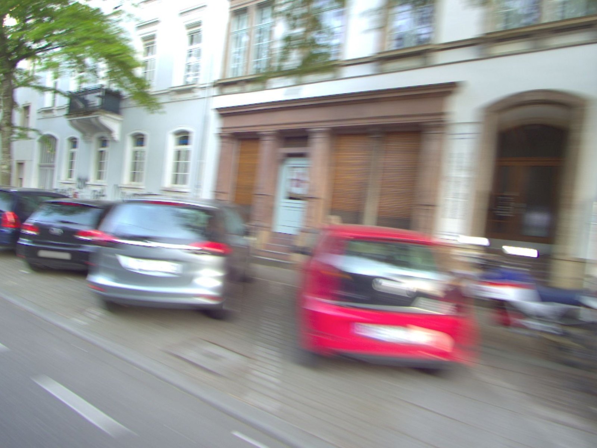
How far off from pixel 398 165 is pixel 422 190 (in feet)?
3.69

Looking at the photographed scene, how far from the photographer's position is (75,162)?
17737mm

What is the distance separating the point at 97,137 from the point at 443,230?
1538 centimetres

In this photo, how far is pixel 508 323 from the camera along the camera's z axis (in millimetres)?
4898

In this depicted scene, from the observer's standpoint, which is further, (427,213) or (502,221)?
(502,221)

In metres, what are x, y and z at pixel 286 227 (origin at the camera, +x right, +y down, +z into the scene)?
(-0.38, 0.11, 11.40)

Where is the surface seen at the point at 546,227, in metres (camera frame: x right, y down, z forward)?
(5.81, 0.08, 8.79)

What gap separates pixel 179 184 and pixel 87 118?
5.53 m

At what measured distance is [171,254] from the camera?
4.43 m

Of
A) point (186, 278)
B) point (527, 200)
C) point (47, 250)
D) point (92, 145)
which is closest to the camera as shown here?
point (186, 278)

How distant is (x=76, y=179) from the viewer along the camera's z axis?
17372 millimetres

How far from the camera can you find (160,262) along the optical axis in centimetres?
438

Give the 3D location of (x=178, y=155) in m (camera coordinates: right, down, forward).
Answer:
(-4.69, -2.58, 14.30)

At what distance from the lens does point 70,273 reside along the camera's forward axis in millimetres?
7242

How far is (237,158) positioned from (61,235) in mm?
6774

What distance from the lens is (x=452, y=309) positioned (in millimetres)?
3637

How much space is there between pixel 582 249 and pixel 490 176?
107 inches

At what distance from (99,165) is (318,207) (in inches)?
472

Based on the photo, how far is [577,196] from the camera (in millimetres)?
7299

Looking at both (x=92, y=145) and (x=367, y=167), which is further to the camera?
(x=92, y=145)

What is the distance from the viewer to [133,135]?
49.7ft

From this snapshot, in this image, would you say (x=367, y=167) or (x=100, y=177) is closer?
(x=367, y=167)

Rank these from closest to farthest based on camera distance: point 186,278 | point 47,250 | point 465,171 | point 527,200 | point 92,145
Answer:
point 186,278 < point 47,250 < point 465,171 < point 527,200 < point 92,145
